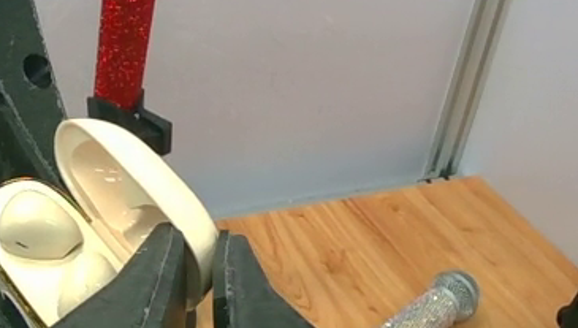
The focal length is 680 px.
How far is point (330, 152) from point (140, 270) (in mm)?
788

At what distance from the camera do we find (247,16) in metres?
0.738

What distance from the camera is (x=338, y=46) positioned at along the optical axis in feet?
2.657

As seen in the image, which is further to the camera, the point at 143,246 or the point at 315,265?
the point at 315,265

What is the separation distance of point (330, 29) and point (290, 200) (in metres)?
0.242

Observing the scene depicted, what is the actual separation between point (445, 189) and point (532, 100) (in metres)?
0.156

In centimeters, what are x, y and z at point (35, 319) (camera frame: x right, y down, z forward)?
(-5.4, 3.3, 13.9)

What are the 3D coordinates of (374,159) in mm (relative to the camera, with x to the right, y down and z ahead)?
(114, -7, 937)

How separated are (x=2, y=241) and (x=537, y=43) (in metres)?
0.781

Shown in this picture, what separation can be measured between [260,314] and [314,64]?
0.728 meters

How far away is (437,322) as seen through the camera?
0.660 meters

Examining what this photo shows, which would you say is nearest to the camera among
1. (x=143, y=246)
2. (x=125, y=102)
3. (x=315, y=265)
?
(x=143, y=246)

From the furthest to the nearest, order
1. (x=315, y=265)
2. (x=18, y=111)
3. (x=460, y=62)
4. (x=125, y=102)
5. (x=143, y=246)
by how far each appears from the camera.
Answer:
(x=460, y=62) → (x=315, y=265) → (x=125, y=102) → (x=18, y=111) → (x=143, y=246)

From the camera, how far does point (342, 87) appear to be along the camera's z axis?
847mm

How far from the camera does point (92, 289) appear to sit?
0.135 metres

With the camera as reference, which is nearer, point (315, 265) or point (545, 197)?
point (315, 265)

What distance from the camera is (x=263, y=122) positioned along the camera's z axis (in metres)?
0.826

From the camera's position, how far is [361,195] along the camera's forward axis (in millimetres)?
874

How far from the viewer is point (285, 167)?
87.9 centimetres

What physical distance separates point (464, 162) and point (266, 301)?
0.898m

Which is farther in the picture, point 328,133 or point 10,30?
point 328,133

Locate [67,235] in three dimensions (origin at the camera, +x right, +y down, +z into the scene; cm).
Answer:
(-4.8, 1.5, 14.3)

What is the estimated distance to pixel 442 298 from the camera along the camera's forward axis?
0.676 metres
